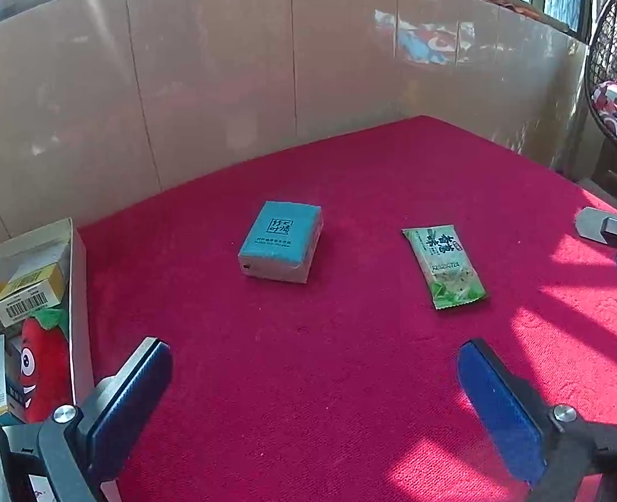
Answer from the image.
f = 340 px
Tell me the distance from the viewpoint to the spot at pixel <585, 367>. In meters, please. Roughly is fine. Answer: about 0.19 meters
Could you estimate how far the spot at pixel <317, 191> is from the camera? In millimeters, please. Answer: about 362 millimeters
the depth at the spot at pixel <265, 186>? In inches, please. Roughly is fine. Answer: about 15 inches
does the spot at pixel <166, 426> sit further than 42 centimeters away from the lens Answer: no
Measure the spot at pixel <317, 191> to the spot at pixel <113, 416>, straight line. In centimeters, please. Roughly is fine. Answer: about 32 centimeters
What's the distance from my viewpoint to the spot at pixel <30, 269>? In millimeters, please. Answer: about 211 millimeters
